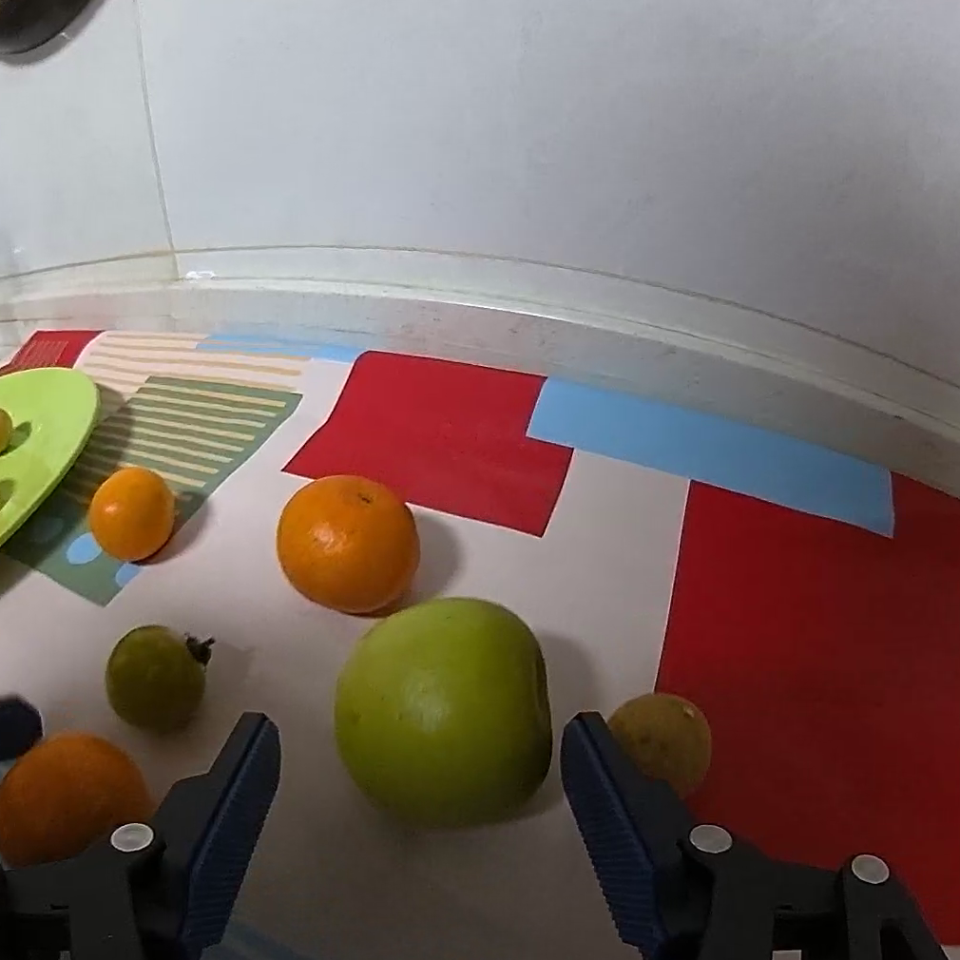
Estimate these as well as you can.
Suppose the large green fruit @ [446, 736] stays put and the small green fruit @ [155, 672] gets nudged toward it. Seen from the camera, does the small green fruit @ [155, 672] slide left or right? right
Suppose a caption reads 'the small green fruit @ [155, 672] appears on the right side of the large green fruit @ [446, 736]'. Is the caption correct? no
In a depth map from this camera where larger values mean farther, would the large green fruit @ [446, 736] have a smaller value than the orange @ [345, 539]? yes
